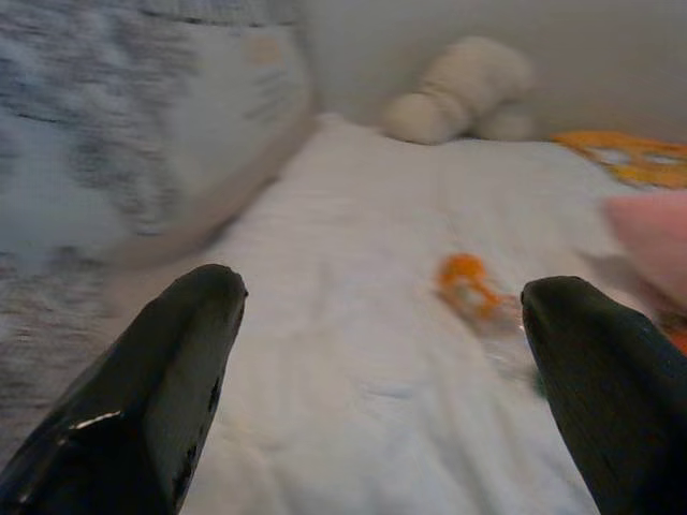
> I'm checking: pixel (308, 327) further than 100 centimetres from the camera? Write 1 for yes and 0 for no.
0
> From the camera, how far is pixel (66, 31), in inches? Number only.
13.1
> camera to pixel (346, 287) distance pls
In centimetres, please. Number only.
50.2
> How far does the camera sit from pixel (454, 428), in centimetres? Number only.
35.0
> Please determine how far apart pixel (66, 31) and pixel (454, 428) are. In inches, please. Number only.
17.1
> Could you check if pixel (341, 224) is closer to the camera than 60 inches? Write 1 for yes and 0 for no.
1
